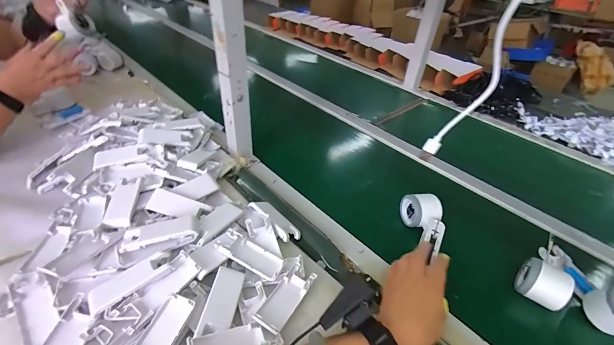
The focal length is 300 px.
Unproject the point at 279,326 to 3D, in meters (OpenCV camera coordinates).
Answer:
(-0.034, 0.190, 0.372)

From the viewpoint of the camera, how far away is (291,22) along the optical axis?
1474mm

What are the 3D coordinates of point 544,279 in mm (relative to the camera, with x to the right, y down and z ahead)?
(339, 153, 429)

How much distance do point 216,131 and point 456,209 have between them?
0.568 meters

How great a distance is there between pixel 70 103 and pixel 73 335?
61.9 centimetres

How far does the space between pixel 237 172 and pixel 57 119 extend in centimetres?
45.6

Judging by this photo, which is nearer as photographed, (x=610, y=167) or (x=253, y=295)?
(x=253, y=295)

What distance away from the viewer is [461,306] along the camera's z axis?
1.712 feet

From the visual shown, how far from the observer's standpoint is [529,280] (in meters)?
0.435

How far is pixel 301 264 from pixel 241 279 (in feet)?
0.292

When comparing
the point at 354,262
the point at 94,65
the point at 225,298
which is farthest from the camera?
the point at 94,65

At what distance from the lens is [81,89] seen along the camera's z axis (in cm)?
73.5

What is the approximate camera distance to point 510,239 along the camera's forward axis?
1.682ft

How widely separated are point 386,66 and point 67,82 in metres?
1.001

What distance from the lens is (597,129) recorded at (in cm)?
79.0

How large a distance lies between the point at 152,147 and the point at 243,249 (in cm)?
30.1

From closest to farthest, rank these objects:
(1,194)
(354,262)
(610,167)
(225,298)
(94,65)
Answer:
1. (225,298)
2. (354,262)
3. (1,194)
4. (610,167)
5. (94,65)

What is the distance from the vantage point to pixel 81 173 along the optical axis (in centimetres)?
53.9

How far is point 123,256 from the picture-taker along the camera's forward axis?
410 millimetres

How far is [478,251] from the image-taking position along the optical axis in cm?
54.0

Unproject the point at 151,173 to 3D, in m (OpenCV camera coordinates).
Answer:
(-0.284, 0.003, 0.551)

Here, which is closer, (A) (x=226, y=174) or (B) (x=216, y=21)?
(B) (x=216, y=21)

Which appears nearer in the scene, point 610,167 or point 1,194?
point 1,194
